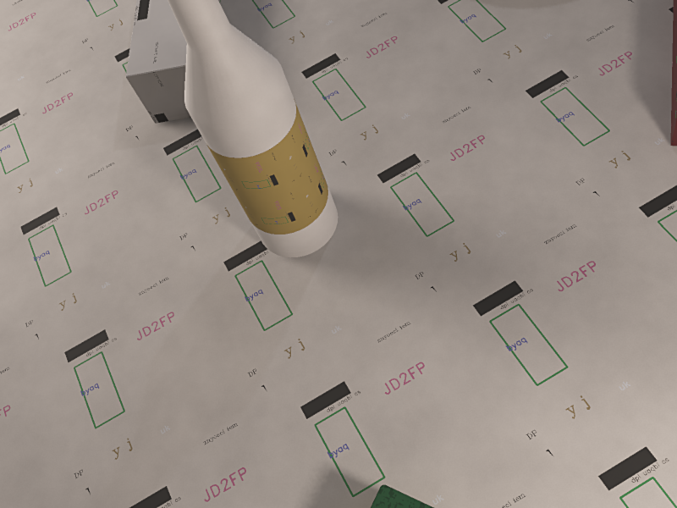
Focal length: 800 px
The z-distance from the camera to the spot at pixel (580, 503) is 22 in.
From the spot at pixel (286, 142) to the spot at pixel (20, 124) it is 17 in.
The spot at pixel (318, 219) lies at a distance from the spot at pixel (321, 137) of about 5 in.
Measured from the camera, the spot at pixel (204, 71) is 21 in away.
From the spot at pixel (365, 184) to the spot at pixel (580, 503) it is 13 in.
